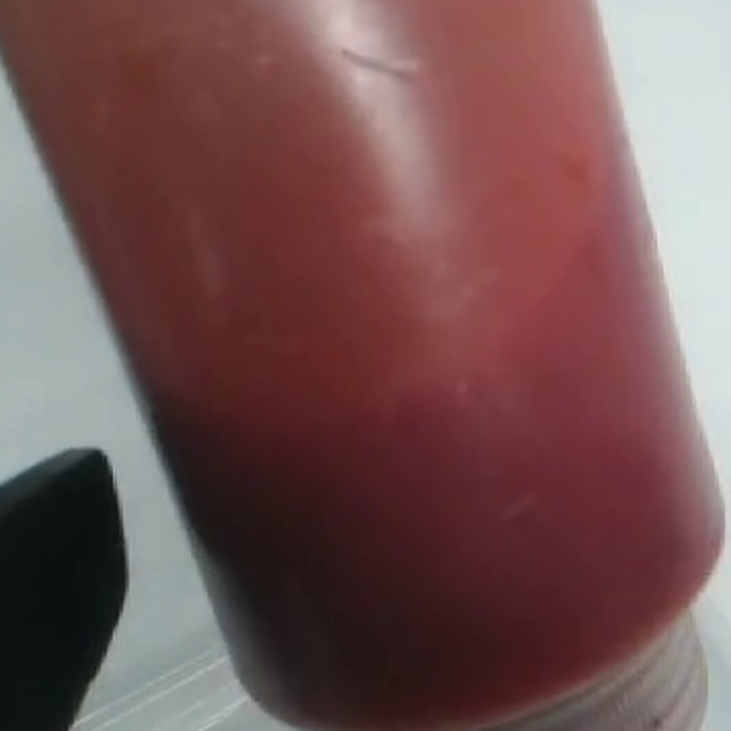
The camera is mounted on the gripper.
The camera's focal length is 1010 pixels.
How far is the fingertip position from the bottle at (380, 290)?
48 mm
